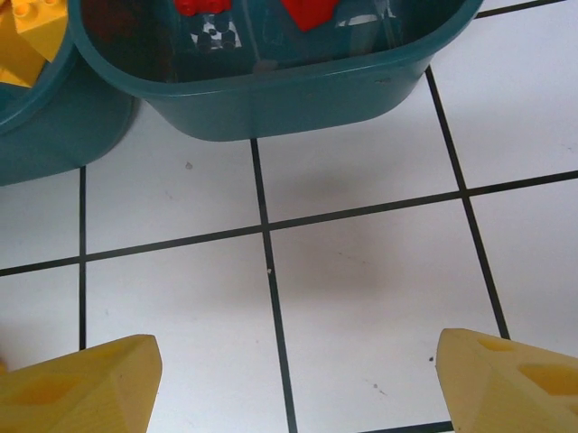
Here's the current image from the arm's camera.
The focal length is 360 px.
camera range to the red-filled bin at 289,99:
138 millimeters
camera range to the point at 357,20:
200 millimeters
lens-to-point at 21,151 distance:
160 millimeters
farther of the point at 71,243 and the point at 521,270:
the point at 71,243
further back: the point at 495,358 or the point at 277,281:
the point at 277,281
